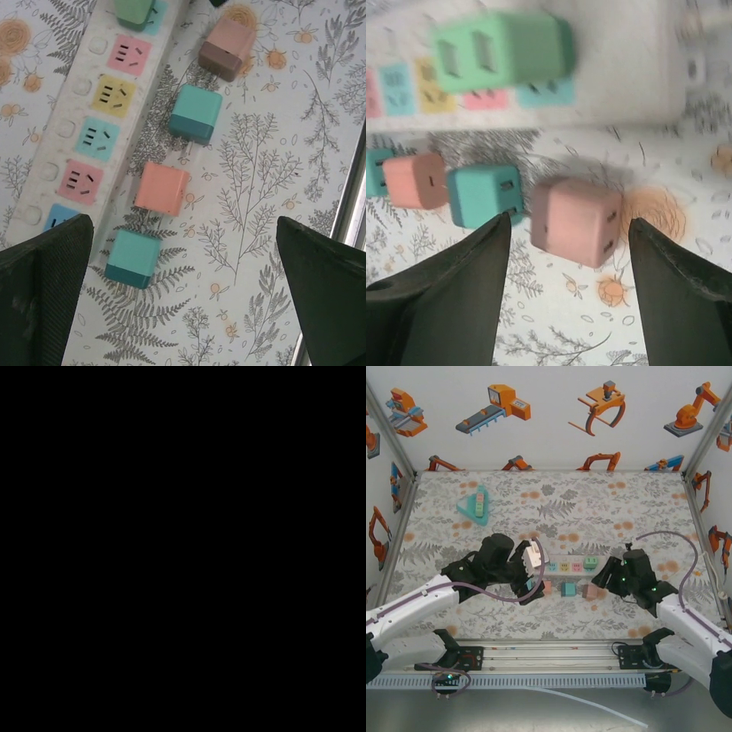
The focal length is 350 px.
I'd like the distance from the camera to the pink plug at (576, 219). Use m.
0.181
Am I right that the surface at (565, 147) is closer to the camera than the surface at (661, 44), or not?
no
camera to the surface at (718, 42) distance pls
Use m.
0.145
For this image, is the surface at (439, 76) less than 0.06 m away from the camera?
no
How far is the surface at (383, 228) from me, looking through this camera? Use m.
0.366
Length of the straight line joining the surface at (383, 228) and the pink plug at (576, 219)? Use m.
0.261
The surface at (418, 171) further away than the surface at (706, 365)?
yes
